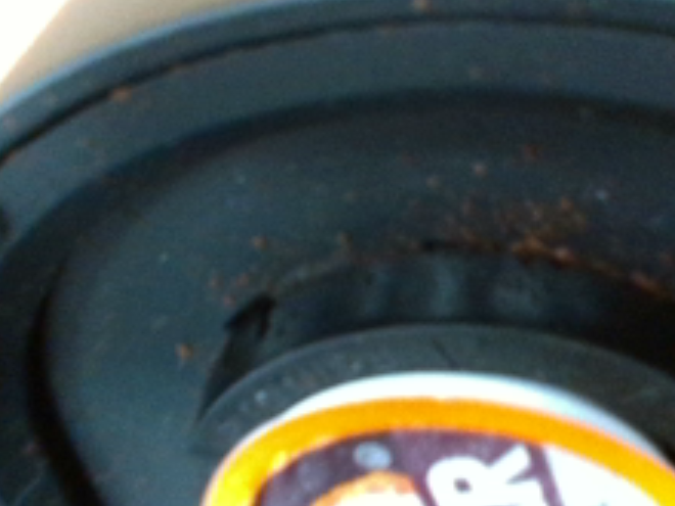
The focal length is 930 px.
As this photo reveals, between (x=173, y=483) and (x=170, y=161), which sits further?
(x=173, y=483)

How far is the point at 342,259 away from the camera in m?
0.084

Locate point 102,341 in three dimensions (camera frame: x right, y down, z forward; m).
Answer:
(-0.024, 0.009, 0.097)

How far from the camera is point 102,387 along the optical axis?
103mm

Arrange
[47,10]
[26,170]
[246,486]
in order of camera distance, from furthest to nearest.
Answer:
[47,10]
[246,486]
[26,170]

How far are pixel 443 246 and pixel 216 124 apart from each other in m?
0.025

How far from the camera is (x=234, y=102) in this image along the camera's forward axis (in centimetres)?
6.3

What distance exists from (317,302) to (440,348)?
0.013 m

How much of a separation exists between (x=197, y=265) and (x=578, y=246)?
3.4cm

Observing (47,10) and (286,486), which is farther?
(47,10)

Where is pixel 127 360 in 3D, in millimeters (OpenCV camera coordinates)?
(-22, 11, 99)

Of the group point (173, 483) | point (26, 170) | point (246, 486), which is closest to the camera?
point (26, 170)

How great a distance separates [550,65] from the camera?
5.7 centimetres

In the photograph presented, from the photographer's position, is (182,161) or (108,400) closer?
(182,161)

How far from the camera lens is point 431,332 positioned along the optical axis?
3.06 inches

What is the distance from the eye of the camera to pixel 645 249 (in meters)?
0.078

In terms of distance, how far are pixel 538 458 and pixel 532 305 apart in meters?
0.014

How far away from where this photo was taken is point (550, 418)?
7.8cm

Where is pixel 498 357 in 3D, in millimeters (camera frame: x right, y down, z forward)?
(13, 9, 78)

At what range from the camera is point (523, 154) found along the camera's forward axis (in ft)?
0.238

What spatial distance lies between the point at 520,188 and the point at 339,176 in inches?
0.58

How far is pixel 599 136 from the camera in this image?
70 mm
